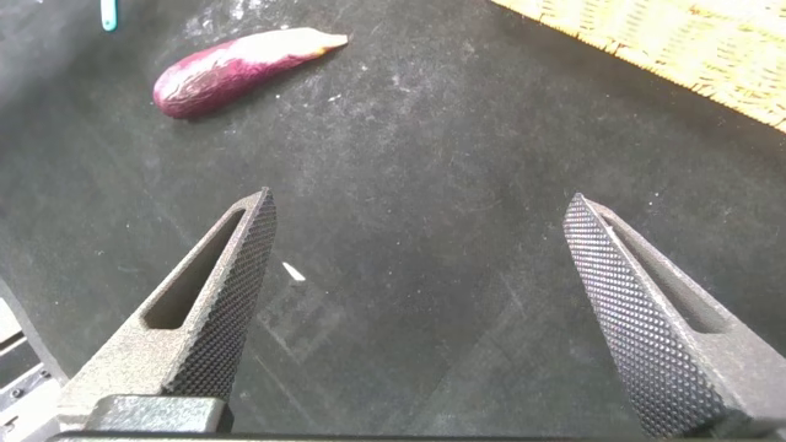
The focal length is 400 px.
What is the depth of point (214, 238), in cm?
11.3
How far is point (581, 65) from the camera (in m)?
0.291
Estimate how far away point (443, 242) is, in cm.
28.0
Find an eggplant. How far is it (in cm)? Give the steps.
Location: (240, 68)
Endpoints: (156, 104), (310, 28)
Apparent size = sqrt((310 - 156)**2 + (104 - 28)**2) = 172 px
Real size ~ 14.7 cm
Distance = focal length * real size / apparent size = 400 * 14.7 / 172 = 34.2 cm
